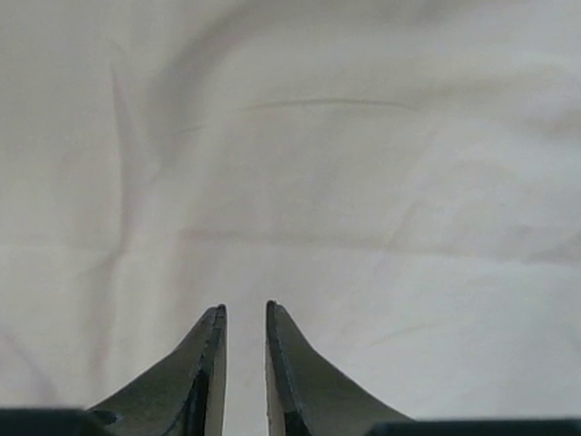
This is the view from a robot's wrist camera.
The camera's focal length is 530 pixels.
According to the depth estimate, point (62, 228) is eight inches from the camera.
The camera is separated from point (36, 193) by seven inches.
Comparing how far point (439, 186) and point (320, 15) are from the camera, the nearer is point (320, 15).
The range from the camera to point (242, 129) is eight inches.
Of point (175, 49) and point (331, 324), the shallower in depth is point (175, 49).
